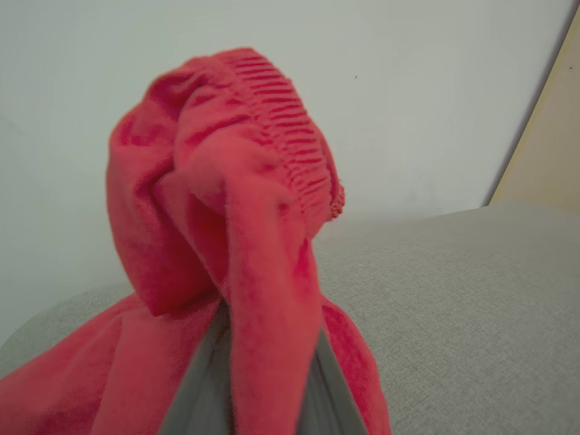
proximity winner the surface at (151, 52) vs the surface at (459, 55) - the surface at (151, 52)
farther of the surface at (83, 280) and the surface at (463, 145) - the surface at (463, 145)
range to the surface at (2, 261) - 361 mm
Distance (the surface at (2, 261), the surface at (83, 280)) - 106 mm
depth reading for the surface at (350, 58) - 527 mm
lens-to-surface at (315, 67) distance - 497 mm
